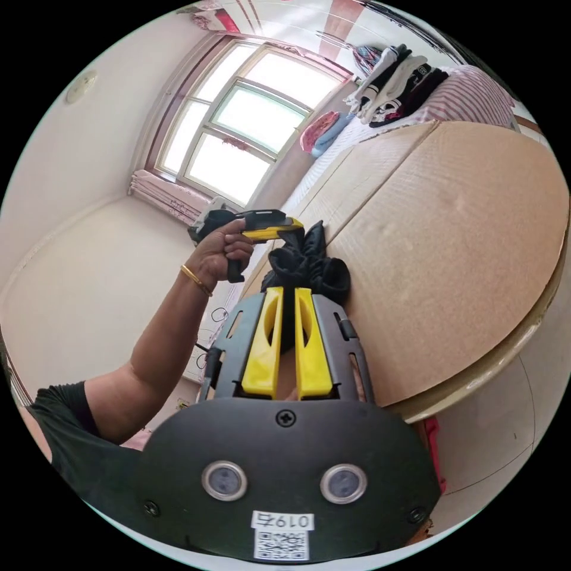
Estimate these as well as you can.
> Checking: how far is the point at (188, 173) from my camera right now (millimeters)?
2908
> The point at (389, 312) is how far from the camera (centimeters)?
16.8
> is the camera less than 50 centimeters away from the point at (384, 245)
Yes.
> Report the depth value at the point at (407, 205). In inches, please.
7.9
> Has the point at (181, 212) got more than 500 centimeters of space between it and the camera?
No.
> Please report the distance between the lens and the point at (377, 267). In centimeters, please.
21.4
